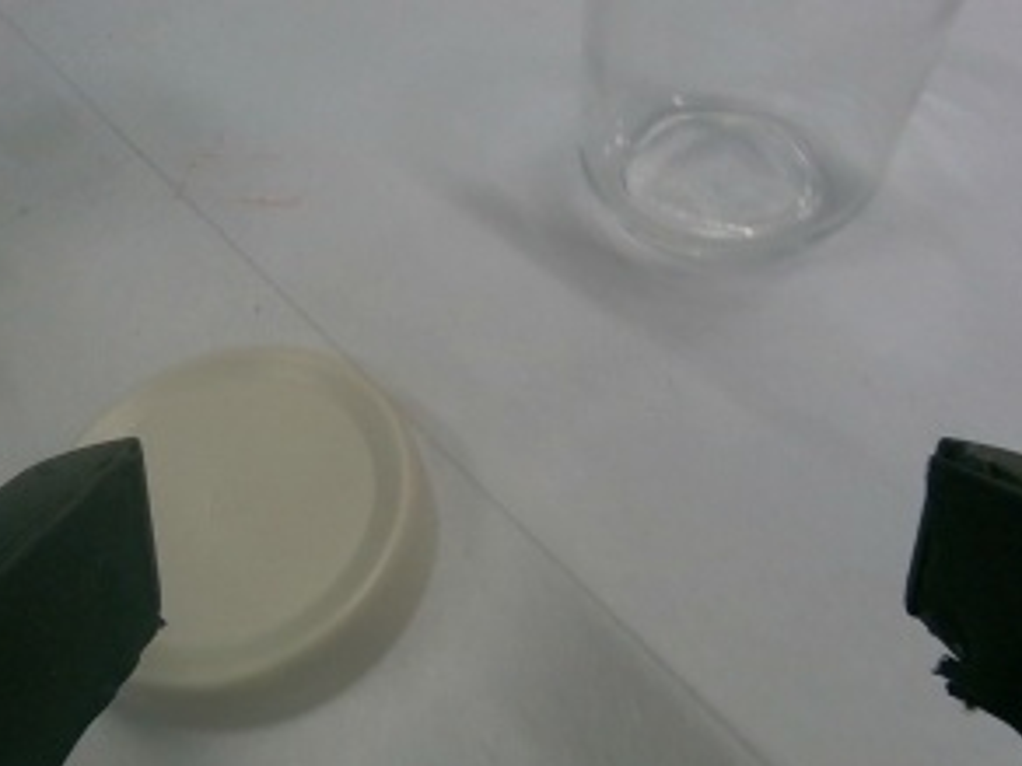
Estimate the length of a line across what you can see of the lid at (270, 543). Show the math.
Real span ≈ 8.4 cm
Opposite edges: (235, 348), (300, 709)
Span in pixels = √((300 - 235)² + (709 - 348)²) = 367 px
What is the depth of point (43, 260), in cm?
23.3
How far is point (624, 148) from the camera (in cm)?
24.2
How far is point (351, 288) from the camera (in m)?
0.21
